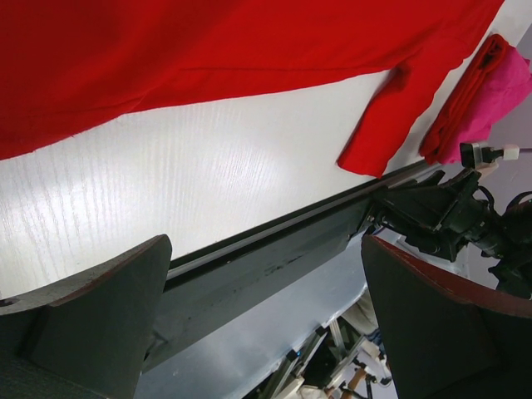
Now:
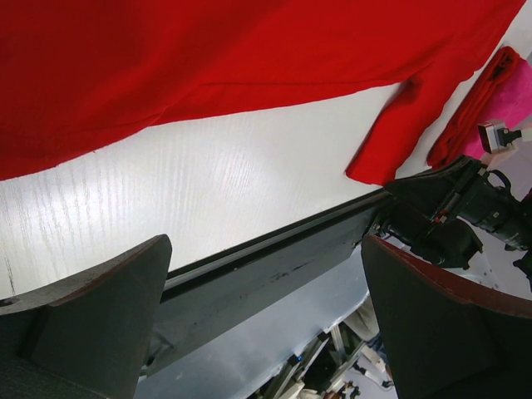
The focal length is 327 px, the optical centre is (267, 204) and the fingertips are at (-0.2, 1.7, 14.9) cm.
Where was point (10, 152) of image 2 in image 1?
out of view
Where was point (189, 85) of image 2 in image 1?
[170, 68]
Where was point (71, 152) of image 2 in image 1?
[47, 136]
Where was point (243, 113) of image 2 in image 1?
[229, 100]
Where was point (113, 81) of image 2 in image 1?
[89, 62]
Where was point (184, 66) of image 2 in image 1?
[164, 48]
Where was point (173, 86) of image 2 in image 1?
[153, 68]
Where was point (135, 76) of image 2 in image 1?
[112, 57]
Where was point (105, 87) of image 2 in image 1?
[81, 68]
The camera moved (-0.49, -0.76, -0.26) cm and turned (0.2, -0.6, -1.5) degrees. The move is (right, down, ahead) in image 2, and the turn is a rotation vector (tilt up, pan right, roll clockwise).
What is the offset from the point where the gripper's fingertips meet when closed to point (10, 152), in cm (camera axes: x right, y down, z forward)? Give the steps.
Same point in image 1: out of view, so can't triangulate
Depth by eye: about 12.0 cm
Right of the camera: about -9.6 cm
Down from the camera: about -1.9 cm
From the fingertips = (right, down, depth) - fingertips = (-9.6, -1.9, 12.0) - (-0.2, 1.7, 14.9) = (-9.4, -3.6, -2.9) cm
Between the fingers? no
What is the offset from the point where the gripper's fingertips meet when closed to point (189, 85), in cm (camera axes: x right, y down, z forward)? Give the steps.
Same point in image 1: (170, 68)
Lens distortion: small
Corrected for the turn = (170, 68) rotated by (-0.2, 0.6, 1.5) degrees = (177, 67)
Disparity in y = 67 - 85 = -18 px
Pixels from centre = 67 - 204 = -137 px
Depth = (focal length * move down - pixels from centre * move ahead) / disparity = (327 * (-0.76) - (-137) * (-0.26)) / (-18) = (-248.52 - 35.62) / (-18) = -284.14 / (-18) = 15.8 cm
Right of the camera = (x - centre x) * depth / focal length = (189 - 267) * 15.8 / 327 = -3.8 cm
Down from the camera = (y - centre y) * depth / focal length = (85 - 204) * 15.8 / 327 = -5.7 cm
From the fingertips = (right, down, depth) - fingertips = (-3.8, -5.7, 15.8) - (-0.2, 1.7, 14.9) = (-3.6, -7.4, 0.9) cm
Between the fingers? no
